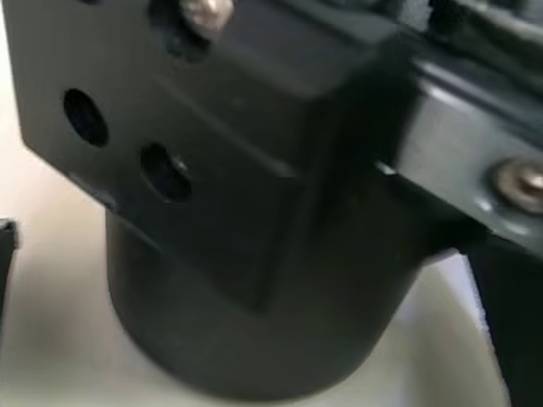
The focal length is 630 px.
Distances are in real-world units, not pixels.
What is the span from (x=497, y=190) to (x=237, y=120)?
0.076ft

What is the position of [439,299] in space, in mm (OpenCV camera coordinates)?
(28, 16, 109)

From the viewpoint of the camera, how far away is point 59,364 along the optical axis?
8.9cm

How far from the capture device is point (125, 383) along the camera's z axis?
0.090 meters

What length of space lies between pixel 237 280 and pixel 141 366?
0.041m

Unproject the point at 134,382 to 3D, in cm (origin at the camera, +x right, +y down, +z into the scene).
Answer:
(-2.0, 2.6, 9.0)

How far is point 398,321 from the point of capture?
0.106m

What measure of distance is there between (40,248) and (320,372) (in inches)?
1.92

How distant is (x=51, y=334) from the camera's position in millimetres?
92

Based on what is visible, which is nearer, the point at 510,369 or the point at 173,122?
the point at 173,122

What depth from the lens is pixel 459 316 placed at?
0.353ft

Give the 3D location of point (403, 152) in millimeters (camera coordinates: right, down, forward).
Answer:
(11, -4, 56)

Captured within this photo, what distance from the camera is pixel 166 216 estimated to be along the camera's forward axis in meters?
0.059

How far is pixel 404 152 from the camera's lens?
5.6cm

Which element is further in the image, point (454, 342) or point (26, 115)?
point (454, 342)

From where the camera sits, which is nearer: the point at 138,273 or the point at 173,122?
the point at 173,122

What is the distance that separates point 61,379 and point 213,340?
25 mm

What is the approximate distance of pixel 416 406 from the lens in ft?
0.316

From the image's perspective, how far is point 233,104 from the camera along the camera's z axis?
0.165ft

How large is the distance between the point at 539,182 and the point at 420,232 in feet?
0.054

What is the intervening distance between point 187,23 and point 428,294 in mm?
73
